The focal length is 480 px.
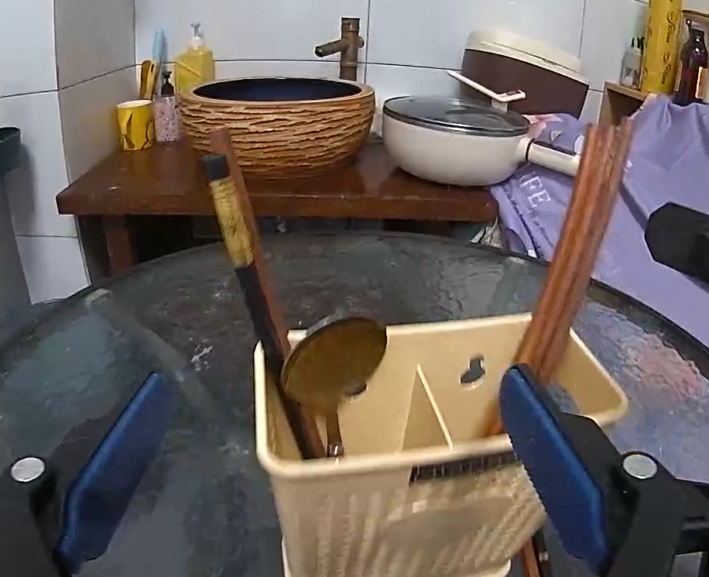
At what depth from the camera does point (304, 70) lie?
1083 millimetres

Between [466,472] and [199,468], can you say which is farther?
[199,468]

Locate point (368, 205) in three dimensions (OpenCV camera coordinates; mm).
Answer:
(24, -137, 781)

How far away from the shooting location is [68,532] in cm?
6.4

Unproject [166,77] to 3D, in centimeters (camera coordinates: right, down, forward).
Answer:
(-44.2, -49.0, 97.5)

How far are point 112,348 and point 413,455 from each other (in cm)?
36.2

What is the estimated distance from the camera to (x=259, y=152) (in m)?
0.765

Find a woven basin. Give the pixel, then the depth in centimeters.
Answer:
(279,123), 73.3 centimeters

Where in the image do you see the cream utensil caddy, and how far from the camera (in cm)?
(399, 526), 17.3 cm

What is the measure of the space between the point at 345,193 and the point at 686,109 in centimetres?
79.8

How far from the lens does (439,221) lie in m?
0.828

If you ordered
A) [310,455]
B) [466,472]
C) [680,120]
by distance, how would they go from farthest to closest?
[680,120], [310,455], [466,472]

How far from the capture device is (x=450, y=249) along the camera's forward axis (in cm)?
63.2

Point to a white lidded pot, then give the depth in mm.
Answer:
(453,146), 760 mm

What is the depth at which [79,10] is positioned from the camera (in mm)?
692

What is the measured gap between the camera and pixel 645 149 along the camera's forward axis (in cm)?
87.5

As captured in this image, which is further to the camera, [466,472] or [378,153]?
[378,153]

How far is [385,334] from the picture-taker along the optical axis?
19.5 centimetres

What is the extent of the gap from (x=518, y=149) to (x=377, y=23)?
532mm

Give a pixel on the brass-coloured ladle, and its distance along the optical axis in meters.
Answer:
(333, 363), 0.191 meters

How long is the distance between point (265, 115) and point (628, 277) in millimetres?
664
